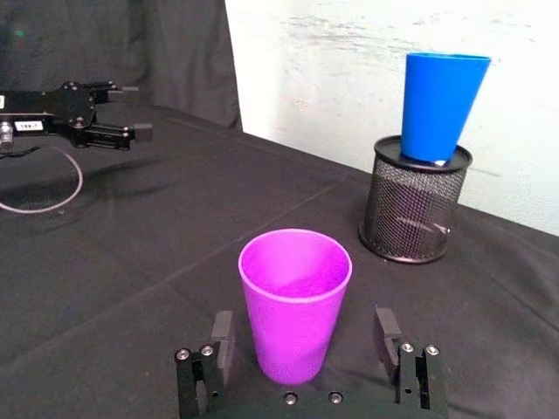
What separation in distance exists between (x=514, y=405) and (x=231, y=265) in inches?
8.84

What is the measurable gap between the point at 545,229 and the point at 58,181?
787 mm

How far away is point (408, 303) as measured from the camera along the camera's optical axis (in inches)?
10.94

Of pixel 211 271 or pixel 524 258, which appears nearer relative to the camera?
pixel 211 271

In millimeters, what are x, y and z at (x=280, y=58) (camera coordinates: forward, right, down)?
(904, 5, -399)

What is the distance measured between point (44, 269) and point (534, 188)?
72.3cm

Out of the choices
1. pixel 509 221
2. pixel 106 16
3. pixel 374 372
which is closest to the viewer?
pixel 374 372

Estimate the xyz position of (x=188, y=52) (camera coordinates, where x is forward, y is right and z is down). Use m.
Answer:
(0.852, -0.226, -0.392)

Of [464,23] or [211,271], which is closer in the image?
[211,271]

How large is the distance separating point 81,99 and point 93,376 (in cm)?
28.2

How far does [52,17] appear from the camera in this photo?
26.30 inches

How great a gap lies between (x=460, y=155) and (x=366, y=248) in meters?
0.121

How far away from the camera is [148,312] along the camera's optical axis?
263mm

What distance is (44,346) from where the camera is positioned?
23.4 centimetres

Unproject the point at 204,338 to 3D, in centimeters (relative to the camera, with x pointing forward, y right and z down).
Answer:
(24.3, -5.2, 9.1)

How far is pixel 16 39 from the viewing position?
2.136 feet

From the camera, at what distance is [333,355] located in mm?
233

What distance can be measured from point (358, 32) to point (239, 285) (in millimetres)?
648

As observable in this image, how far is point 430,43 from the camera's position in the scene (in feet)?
2.073

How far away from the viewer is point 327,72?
813 mm

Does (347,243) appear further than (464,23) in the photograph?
No

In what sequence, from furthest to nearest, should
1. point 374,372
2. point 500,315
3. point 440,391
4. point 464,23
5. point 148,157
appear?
point 464,23, point 148,157, point 500,315, point 374,372, point 440,391

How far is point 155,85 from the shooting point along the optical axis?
0.848 m
